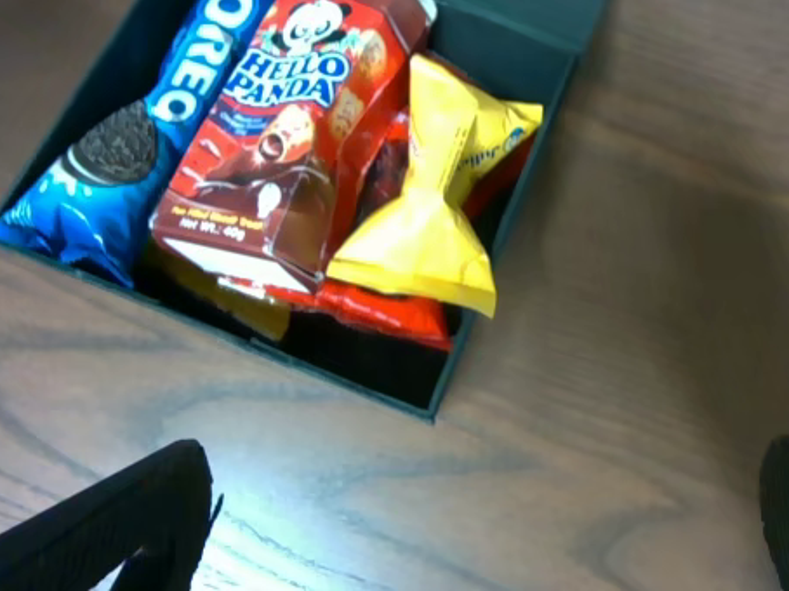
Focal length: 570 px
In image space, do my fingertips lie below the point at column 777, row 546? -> no
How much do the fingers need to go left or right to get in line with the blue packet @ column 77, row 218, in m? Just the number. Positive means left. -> +0.153
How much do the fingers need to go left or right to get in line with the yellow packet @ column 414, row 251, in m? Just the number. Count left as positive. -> +0.024
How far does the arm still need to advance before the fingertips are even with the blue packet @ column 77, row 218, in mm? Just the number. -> 131
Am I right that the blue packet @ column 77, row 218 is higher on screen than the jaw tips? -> yes
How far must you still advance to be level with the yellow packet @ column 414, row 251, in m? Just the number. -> 0.125
